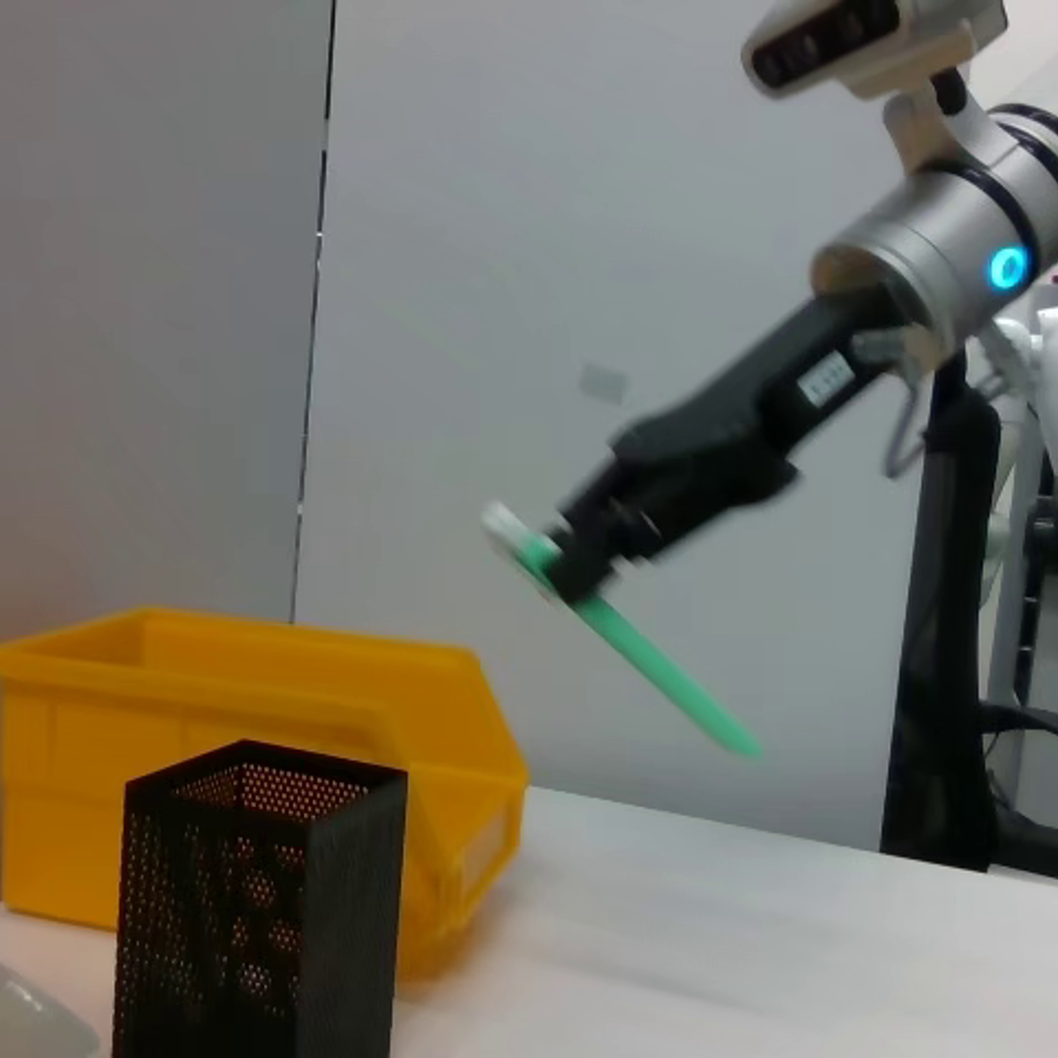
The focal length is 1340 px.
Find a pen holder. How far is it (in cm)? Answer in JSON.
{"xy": [263, 849], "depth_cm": 42.3}
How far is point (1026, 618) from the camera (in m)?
2.38
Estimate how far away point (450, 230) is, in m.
0.87
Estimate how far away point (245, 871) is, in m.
0.43
